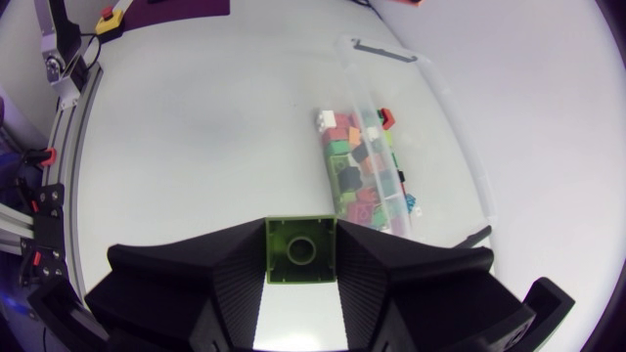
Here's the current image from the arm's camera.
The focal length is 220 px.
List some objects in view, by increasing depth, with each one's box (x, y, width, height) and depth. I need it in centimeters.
white toy block: [366, 127, 14, 15], 19.6 cm
red toy block: [360, 154, 25, 21], 24.2 cm
red toy block: [356, 187, 23, 15], 24.2 cm
red toy block: [347, 201, 27, 25], 25.8 cm
red toy block: [322, 128, 26, 17], 35.0 cm
white toy block: [317, 110, 19, 23], 36.4 cm
red toy block: [381, 109, 14, 21], 37.8 cm
clear plastic box: [317, 35, 179, 211], 41.8 cm

